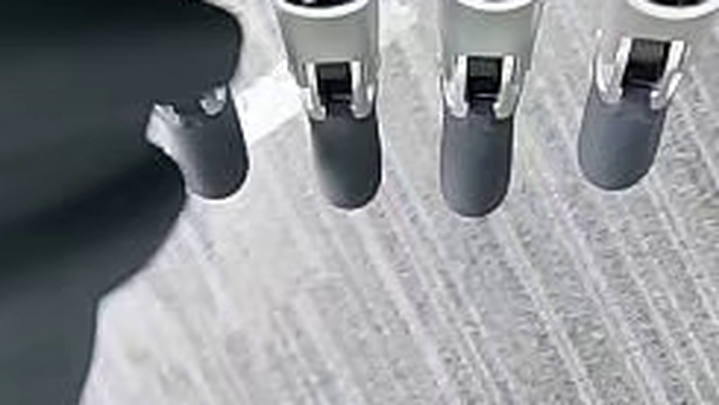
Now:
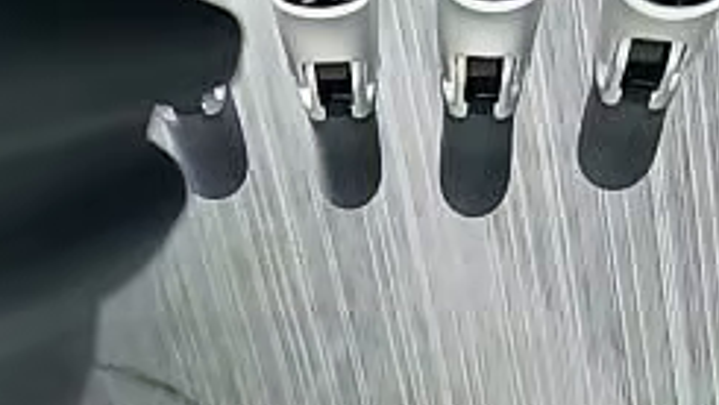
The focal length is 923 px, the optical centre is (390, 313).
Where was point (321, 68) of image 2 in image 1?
on the gripper
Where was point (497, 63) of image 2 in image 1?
on the gripper
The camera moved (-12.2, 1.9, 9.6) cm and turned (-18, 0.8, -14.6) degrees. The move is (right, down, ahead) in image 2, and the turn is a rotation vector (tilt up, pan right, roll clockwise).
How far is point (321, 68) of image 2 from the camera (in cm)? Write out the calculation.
Match in image 1: it moves with the camera, so can't triangulate
Depth by eye: about 15.9 cm
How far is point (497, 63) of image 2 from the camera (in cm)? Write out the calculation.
Match in image 1: it moves with the camera, so can't triangulate
Depth by eye: about 16.0 cm
